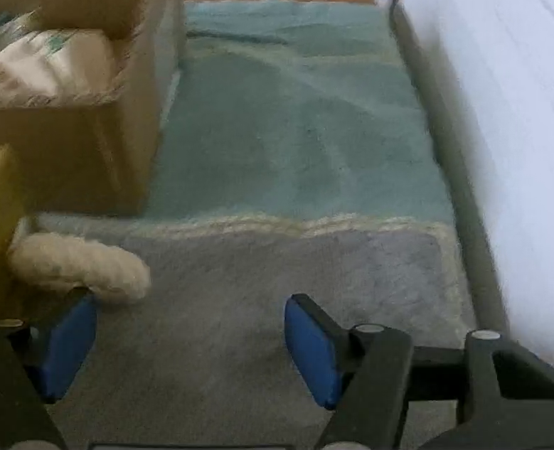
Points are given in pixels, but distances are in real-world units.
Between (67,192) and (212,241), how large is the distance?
61 millimetres

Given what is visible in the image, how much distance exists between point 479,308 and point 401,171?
0.226ft

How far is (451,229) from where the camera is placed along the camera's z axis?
0.214m

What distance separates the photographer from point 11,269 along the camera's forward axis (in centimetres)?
16.1

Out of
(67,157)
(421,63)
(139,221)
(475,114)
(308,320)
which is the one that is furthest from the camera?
(421,63)

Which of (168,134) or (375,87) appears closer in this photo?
(168,134)

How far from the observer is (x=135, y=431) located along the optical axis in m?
0.152

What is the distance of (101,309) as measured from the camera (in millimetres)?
180

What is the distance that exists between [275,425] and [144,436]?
4.0 cm

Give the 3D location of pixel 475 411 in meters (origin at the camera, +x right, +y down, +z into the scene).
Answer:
(0.029, 0.026, 0.069)

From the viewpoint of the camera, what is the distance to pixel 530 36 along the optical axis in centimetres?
17.9

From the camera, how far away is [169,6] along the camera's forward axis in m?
0.237

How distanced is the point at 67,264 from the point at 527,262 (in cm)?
16.4

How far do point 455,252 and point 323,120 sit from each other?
0.090 meters

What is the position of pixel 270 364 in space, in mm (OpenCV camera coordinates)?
(-1, 45, 168)

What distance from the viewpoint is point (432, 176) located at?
9.15 inches

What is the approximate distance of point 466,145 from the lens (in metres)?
0.253

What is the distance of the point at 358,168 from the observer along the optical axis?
23.0cm

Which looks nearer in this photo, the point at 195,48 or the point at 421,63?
the point at 195,48

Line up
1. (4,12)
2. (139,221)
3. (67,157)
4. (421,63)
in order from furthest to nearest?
(421,63) > (4,12) > (139,221) > (67,157)

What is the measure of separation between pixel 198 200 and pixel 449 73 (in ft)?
0.518

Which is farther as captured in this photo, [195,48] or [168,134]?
[195,48]

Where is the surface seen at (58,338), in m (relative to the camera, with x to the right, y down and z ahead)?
(-0.042, 0.023, 0.096)
